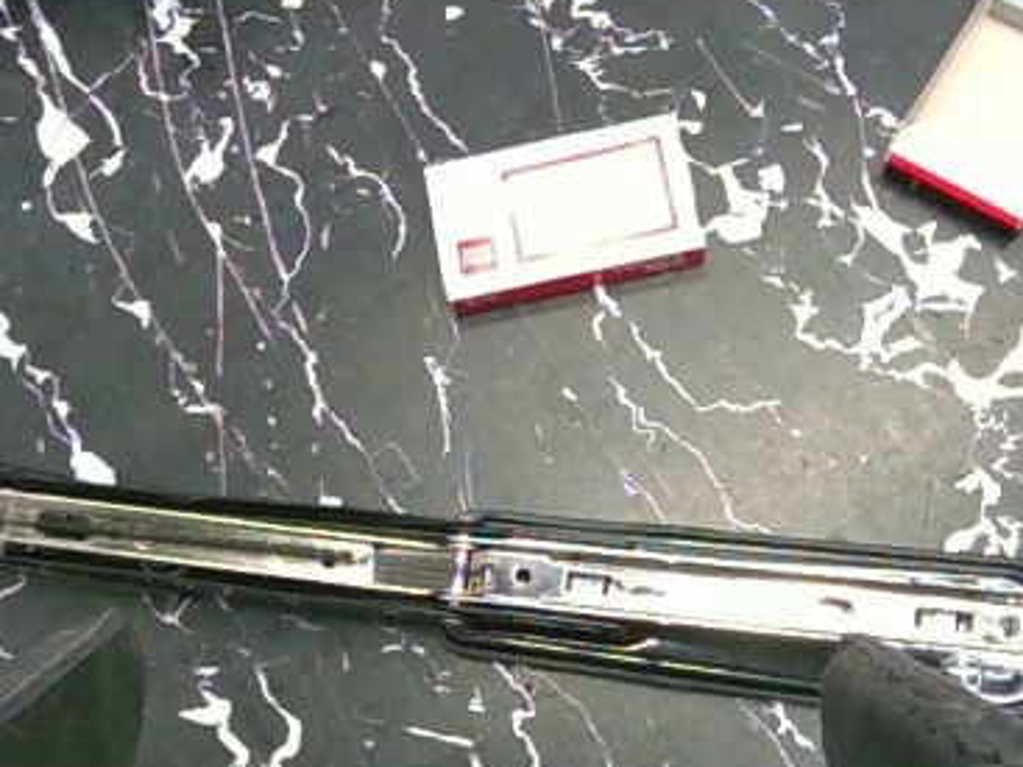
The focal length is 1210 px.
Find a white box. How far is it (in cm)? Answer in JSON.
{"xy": [567, 216], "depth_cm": 31.6}
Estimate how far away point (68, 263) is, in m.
0.349
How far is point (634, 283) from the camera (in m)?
0.321
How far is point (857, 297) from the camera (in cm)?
31.1
